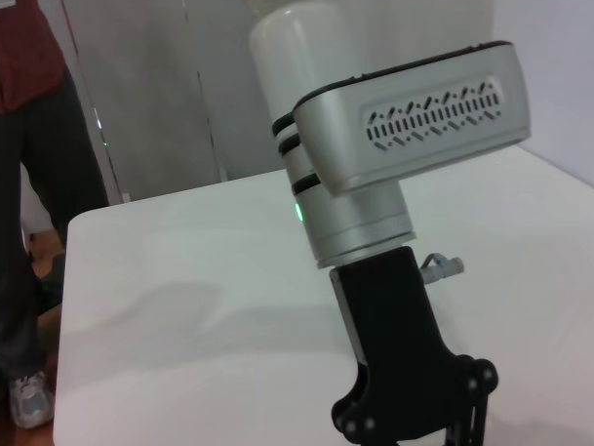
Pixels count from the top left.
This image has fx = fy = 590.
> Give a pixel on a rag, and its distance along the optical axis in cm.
Rag not visible
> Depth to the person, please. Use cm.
132 centimeters
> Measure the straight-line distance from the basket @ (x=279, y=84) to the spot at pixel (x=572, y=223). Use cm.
No basket in view
